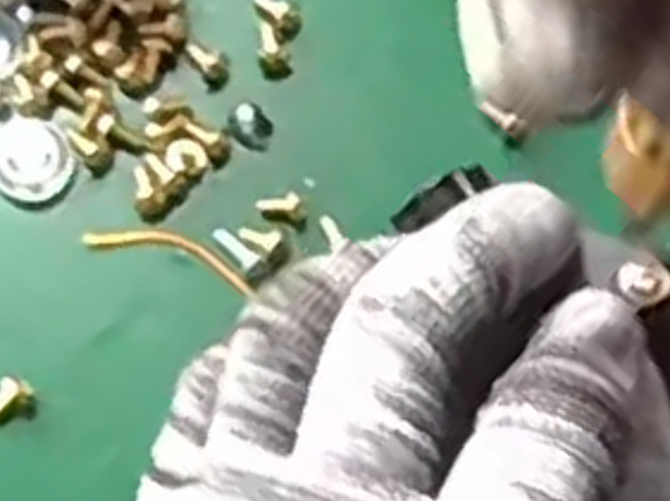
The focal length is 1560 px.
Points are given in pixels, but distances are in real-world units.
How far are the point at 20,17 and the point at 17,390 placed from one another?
83mm

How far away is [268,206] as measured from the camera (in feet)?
1.11

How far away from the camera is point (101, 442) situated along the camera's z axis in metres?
0.33

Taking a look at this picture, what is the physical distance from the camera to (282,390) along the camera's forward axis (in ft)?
0.80

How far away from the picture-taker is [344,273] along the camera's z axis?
25.5 cm

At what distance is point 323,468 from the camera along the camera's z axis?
0.23 meters

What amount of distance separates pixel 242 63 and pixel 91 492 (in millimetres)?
99

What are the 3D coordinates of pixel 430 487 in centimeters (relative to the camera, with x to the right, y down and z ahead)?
(1.4, 3.5, 23.1)

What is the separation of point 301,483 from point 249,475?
11 mm

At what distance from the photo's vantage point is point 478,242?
0.823 ft

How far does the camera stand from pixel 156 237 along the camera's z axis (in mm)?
336

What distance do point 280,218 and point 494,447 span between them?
4.82 inches

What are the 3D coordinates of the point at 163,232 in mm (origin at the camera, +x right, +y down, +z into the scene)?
(-37, -4, 336)

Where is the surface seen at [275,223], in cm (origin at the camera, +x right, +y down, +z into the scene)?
(-1.3, -0.6, 33.8)

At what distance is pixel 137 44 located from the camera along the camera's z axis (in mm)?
343

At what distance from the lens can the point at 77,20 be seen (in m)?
0.34
